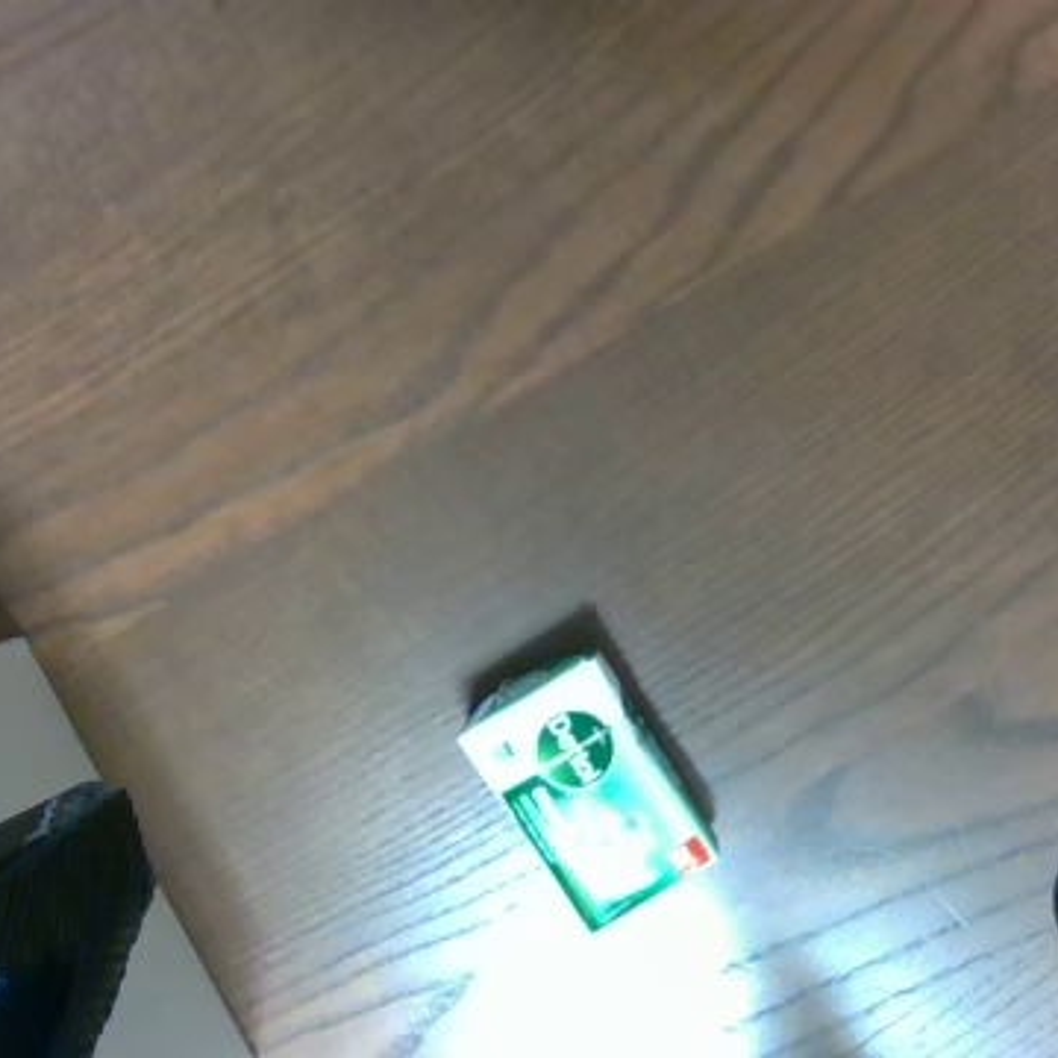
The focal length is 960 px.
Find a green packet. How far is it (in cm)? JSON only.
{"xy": [559, 747], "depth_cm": 32.8}
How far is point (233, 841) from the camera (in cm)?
36.1
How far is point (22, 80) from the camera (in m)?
0.340
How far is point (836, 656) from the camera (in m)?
0.353
